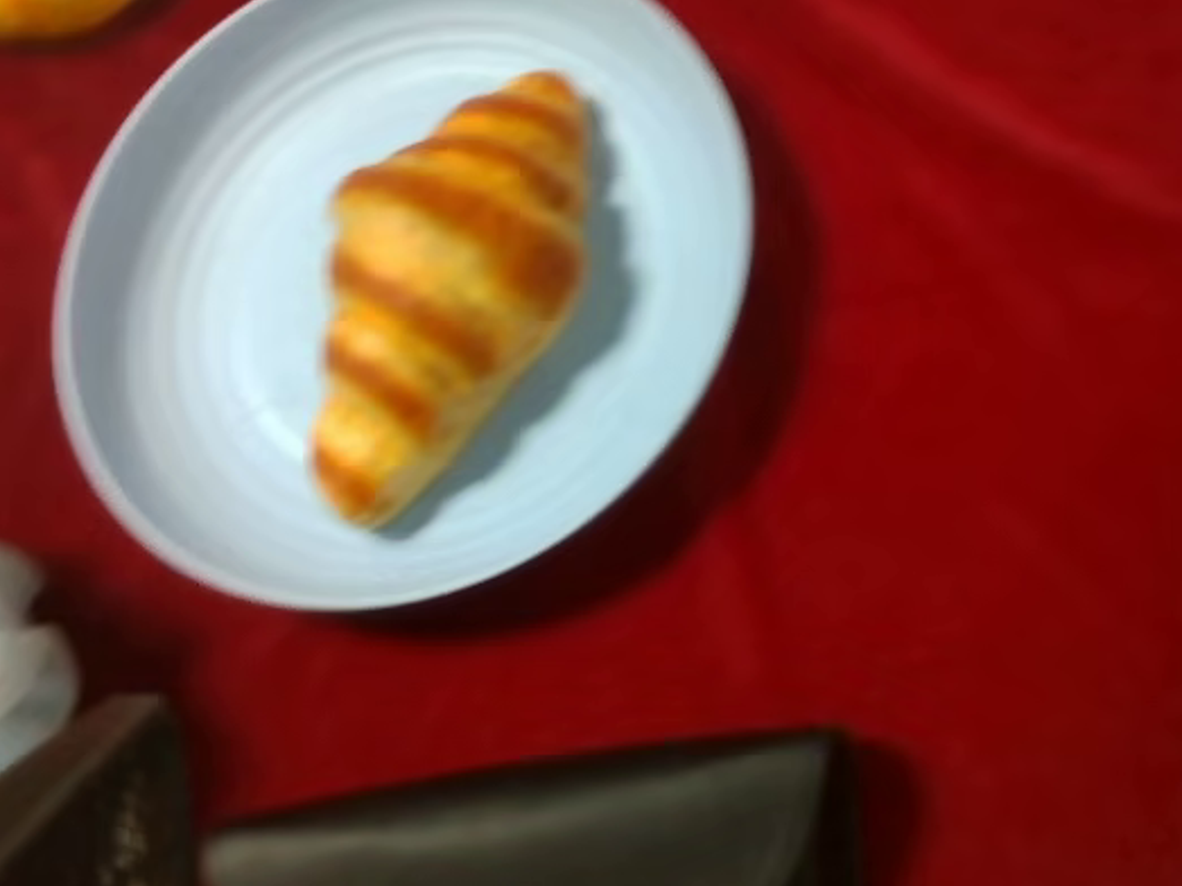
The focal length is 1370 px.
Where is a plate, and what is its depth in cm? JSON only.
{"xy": [190, 317], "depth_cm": 46.5}
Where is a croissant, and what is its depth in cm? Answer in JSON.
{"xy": [455, 270], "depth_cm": 40.0}
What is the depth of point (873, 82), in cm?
44.9
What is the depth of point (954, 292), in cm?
42.2
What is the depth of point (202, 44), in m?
0.47
